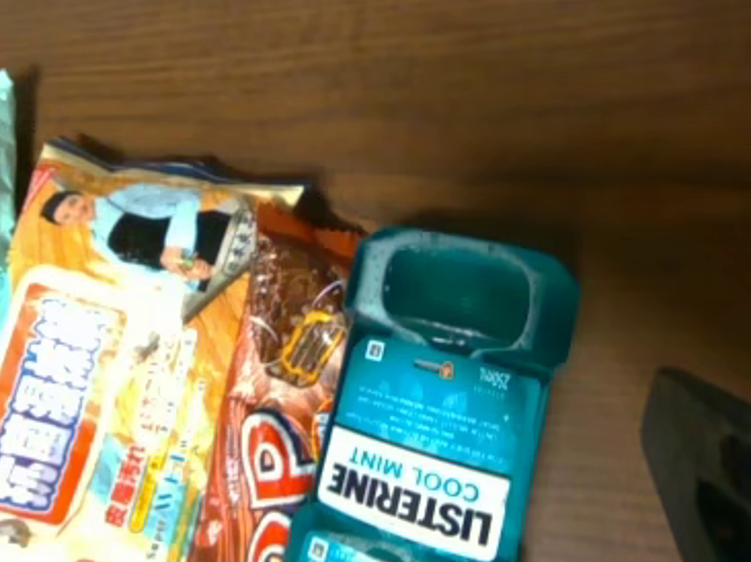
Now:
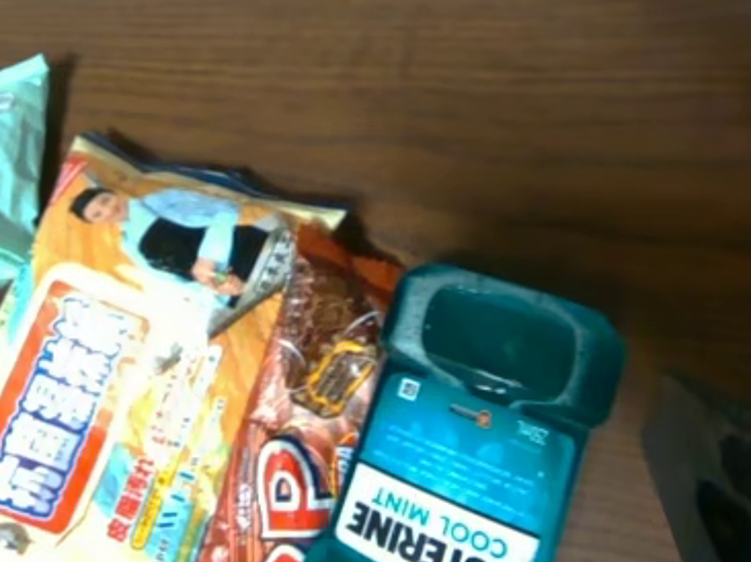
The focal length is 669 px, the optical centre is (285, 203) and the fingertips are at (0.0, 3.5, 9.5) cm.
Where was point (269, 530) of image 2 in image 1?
[257, 500]
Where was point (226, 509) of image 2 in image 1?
[217, 485]
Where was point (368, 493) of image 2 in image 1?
[345, 453]
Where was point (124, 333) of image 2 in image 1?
[102, 327]
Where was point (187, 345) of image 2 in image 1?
[164, 332]
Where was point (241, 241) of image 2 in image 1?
[204, 226]
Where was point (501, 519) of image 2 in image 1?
[471, 465]
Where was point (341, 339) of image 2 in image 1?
[310, 310]
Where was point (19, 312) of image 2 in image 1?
[1, 318]
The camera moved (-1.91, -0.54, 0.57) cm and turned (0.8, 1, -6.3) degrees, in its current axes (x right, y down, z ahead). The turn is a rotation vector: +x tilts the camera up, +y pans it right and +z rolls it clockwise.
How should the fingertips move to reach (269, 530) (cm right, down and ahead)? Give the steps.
In image 1: (257, 500)
Lens distortion: small
Without the rotation = (257, 500) rotated by (-0.8, -1, 6.3) degrees = (212, 506)
Shift in x = 212 - 269 = -57 px
Pixels from centre = 212 - 285 = -73 px
Depth = (focal length · move right - pixels from centre · move ahead) / shift = (669 · (-1.91) - (-73) · 0.57) / (-57) = (-1277.79 - (-41.61)) / (-57) = -1236.18 / (-57) = 21.7 cm
Right of the camera = (x - centre x) · depth / focal length = (269 - 285) · 21.7 / 669 = -0.5 cm
Down from the camera = (y - centre y) · depth / focal length = (530 - 203) · 21.7 / 669 = 10.6 cm
Offset = (right, down, depth) - fingertips = (-0.5, 10.6, 21.7) - (0.0, 3.5, 9.5) = (-0.5, 7.1, 12.2) cm
Would the fingertips close on that exact spot? no
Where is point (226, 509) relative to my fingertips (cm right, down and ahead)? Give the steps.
In image 1: (217, 485)
Lens distortion: small
Without the rotation = (217, 485) rotated by (-0.8, -1, 6.3) degrees = (173, 487)
Shift in x = 173 - 226 = -53 px
Pixels from centre = 173 - 285 = -112 px
Depth = (focal length · move right - pixels from centre · move ahead) / shift = (669 · (-1.91) - (-112) · 0.57) / (-53) = (-1277.79 - (-63.84)) / (-53) = -1213.95 / (-53) = 22.9 cm
Right of the camera = (x - centre x) · depth / focal length = (226 - 285) · 22.9 / 669 = -2.0 cm
Down from the camera = (y - centre y) · depth / focal length = (509 - 203) · 22.9 / 669 = 10.5 cm
Offset = (right, down, depth) - fingertips = (-2.0, 10.5, 22.9) - (0.0, 3.5, 9.5) = (-2.0, 7.0, 13.4) cm
Would the fingertips close on that exact spot? no
